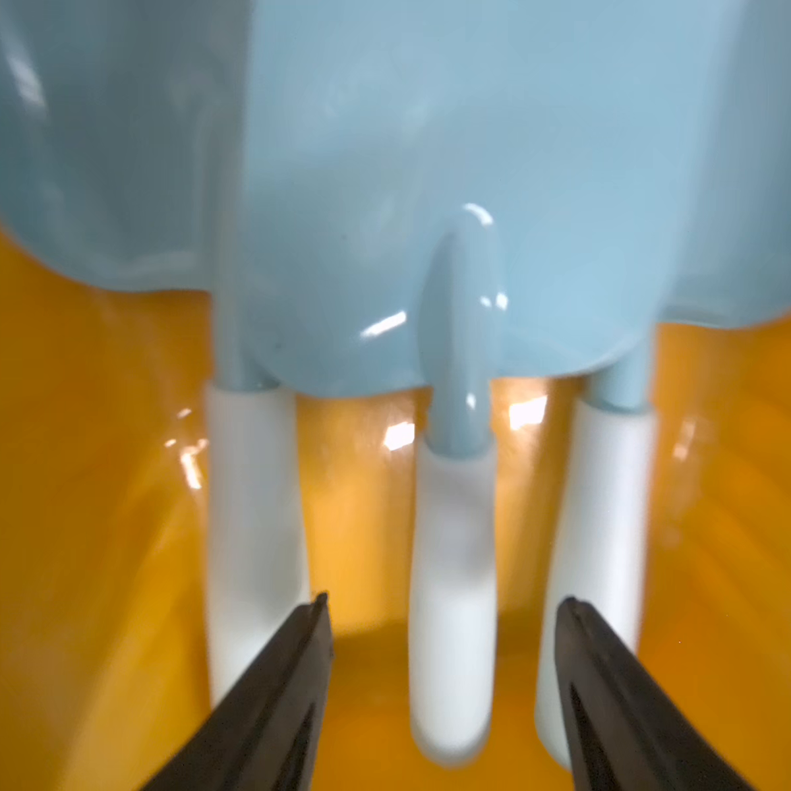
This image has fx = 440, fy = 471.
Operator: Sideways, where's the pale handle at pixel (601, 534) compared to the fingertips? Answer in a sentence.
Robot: In the left-right direction, the pale handle at pixel (601, 534) is displaced from the claw by 1.4 inches right.
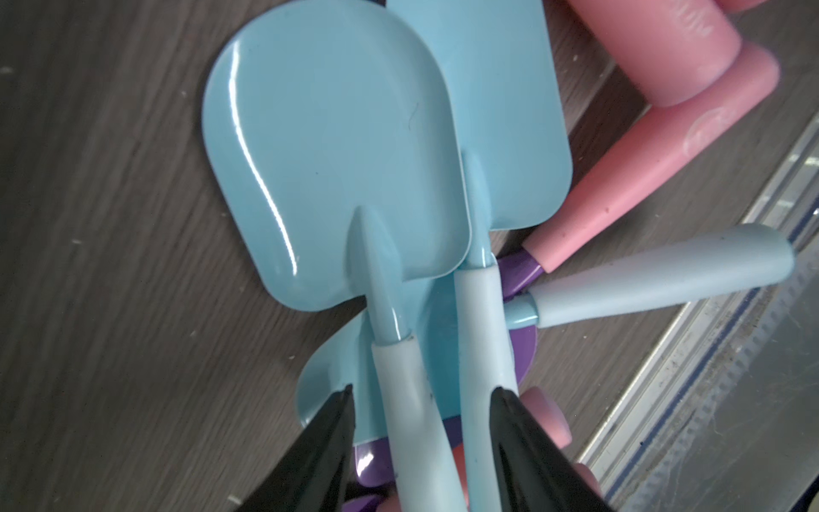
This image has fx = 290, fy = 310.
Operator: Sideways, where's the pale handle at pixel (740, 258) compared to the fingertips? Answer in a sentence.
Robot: In the left-right direction, the pale handle at pixel (740, 258) is displaced from the claw by 5.1 inches right.
